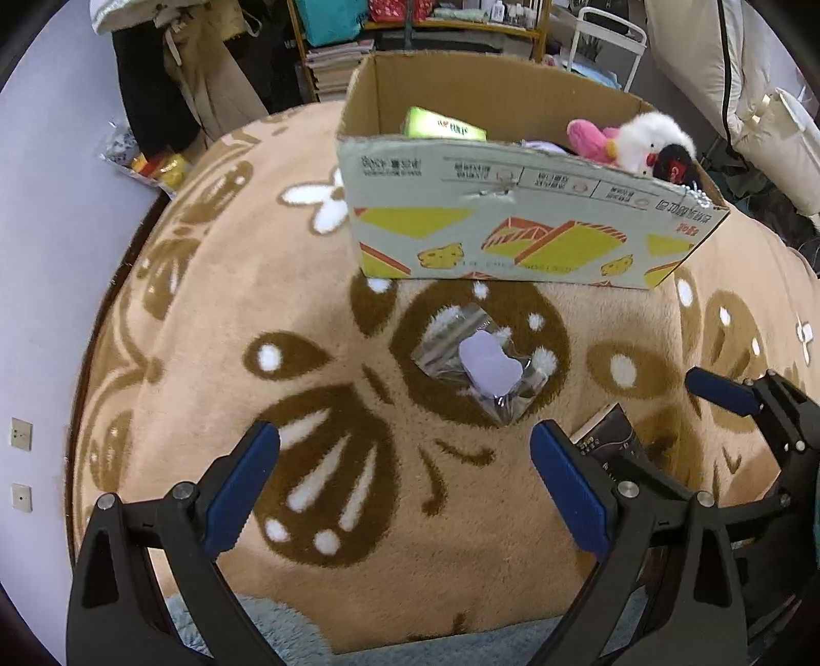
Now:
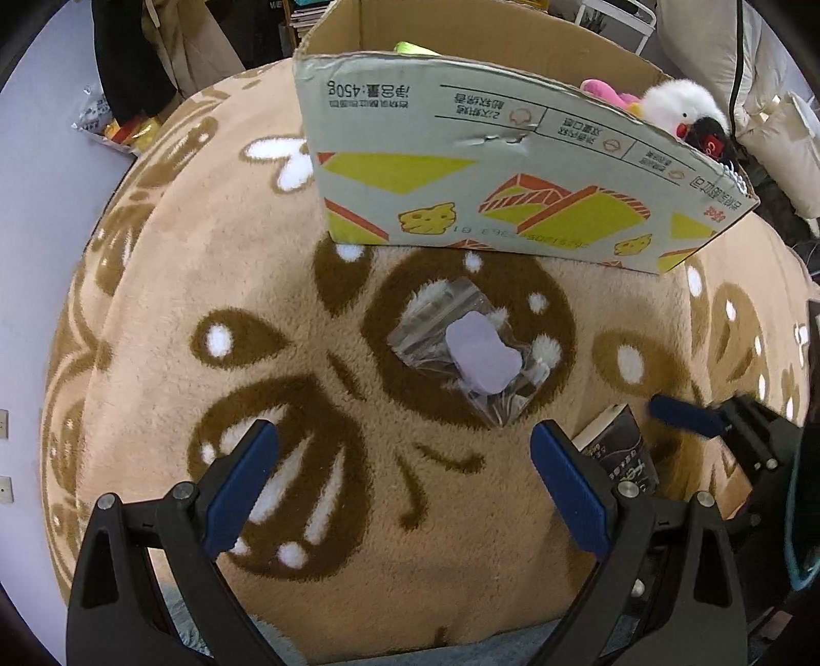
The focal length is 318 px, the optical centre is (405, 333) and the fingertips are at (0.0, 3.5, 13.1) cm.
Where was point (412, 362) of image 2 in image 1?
[432, 373]
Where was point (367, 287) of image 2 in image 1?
[394, 313]
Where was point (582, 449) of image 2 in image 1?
[578, 442]
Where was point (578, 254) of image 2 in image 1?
[570, 278]
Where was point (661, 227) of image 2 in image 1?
[640, 247]
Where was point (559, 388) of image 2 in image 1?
[557, 391]
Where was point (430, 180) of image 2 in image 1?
[441, 227]
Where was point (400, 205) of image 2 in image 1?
[418, 246]
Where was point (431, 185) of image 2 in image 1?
[442, 230]
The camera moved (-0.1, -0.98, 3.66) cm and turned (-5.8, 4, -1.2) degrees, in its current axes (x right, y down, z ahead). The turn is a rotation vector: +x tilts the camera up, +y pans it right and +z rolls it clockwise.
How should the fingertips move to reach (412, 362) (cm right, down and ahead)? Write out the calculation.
In image 1: (432, 373)
Lens distortion: small
With the camera's turn undone = (432, 373) rotated by (5.8, -4, 1.2) degrees = (409, 341)
Disparity in y = 341 - 362 = -21 px
Pixels from centre = 341 - 333 = 8 px
Depth = (focal length × move down - pixels from centre × move ahead) / disparity = (318 × (-0.98) - 8 × 3.66) / (-21) = (-311.64 - 29.28) / (-21) = -340.92 / (-21) = 16.2 cm
Right of the camera = (x - centre x) × depth / focal length = (412 - 405) × 16.2 / 318 = 0.4 cm
Down from the camera = (y - centre y) × depth / focal length = (362 - 333) × 16.2 / 318 = 1.5 cm
From the fingertips = (right, down, depth) - fingertips = (0.4, 1.5, 16.2) - (0.0, 3.5, 13.1) = (0.4, -2.0, 3.1) cm
Between the fingers? no
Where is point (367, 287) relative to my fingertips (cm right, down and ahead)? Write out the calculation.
In image 1: (394, 313)
Lens distortion: small
With the camera's turn undone = (394, 313) rotated by (5.8, -4, 1.2) degrees = (372, 280)
Disparity in y = 280 - 287 = -7 px, too small to triangulate
Depth ≈ 16.6 cm
Right of the camera = (x - centre x) × depth / focal length = (367 - 405) × 16.6 / 318 = -2.0 cm
Down from the camera = (y - centre y) × depth / focal length = (287 - 333) × 16.6 / 318 = -2.4 cm
From the fingertips = (right, down, depth) - fingertips = (-2.0, -2.4, 16.6) - (0.0, 3.5, 13.1) = (-2.0, -5.9, 3.5) cm
Between the fingers? no
